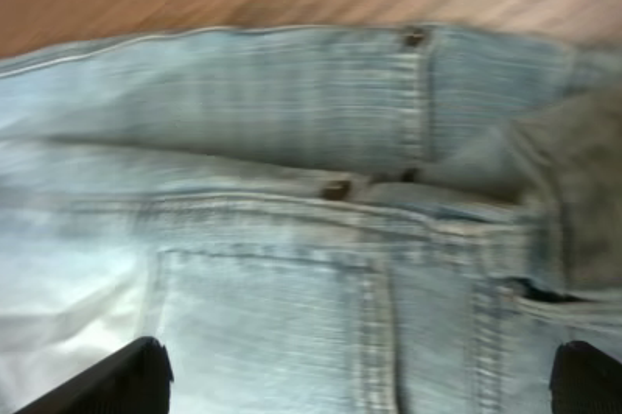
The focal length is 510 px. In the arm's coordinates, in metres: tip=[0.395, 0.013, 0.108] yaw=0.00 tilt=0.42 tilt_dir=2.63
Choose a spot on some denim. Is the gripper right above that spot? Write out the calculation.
Denim: at (445, 143)
Going straight down, the gripper lands at: (456, 223)
Gap right in the picture ≈ -0.010 m
Gap up in the picture ≈ 0.025 m
Picture right, in the arm's axes = (cos(yaw), sin(yaw)) = (cos(0.00), sin(0.00)) = (1.000, 0.000)
Picture up, in the arm's axes = (-sin(yaw), cos(yaw)) = (0.000, 1.000)
Move = gap right × picture right + gap up × picture up = -0.010 × (1.000, 0.000) + 0.025 × (0.000, 1.000) = (-0.010, 0.025) m
Target = tip + move = (0.395, 0.013) + (-0.010, 0.025) = (0.385, 0.038) m
Distance to move = √((-0.010)² + 0.025²) = 0.027 m
Lined up (within 0.02 m)? 0.027 ≥ 0.02, so no
